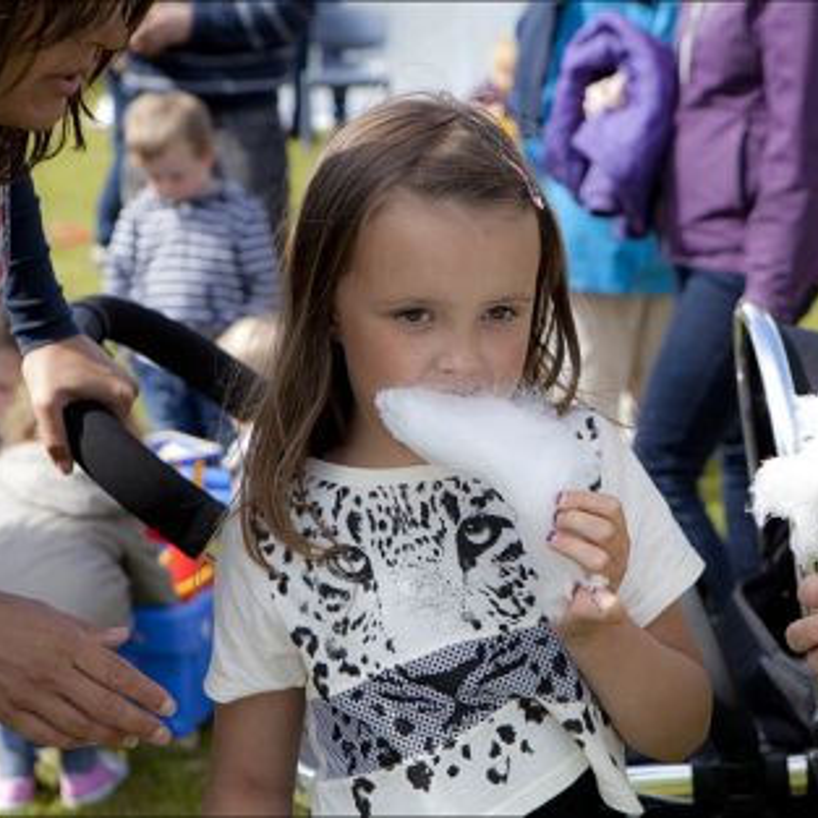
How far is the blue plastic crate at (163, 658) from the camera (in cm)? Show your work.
Edge pixels: (180, 601), (178, 738)
Real size ≈ 33.7 cm
Apparent size = √((180 − 178)² + (738 − 601)²) = 137 px
Focal length ≈ 1650 px
Distance = focal length × real size / apparent size = 1650 × 33.7 / 137 = 405.9 cm
